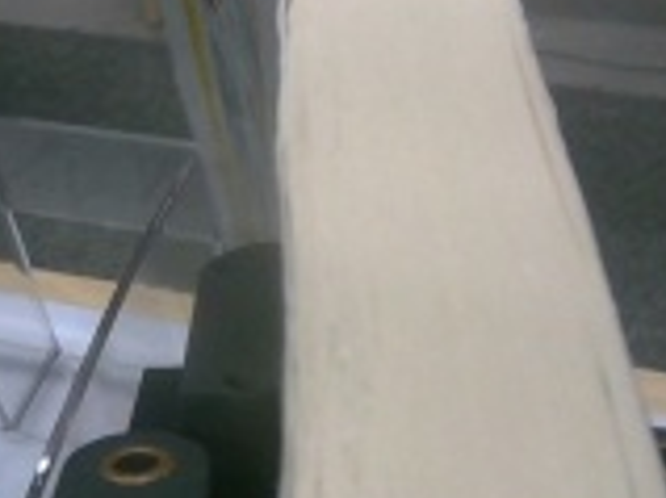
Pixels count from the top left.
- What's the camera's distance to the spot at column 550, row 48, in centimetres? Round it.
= 166
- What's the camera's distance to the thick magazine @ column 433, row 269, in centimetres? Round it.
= 8
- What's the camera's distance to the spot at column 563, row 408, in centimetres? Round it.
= 7
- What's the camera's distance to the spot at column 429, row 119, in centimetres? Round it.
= 9
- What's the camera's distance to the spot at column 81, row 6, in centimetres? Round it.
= 176
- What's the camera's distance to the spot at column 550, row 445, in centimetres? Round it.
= 7
